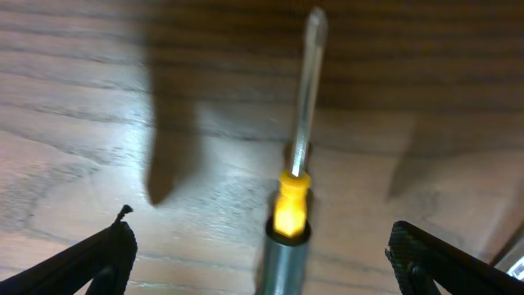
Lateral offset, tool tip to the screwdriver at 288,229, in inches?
right by 0.4
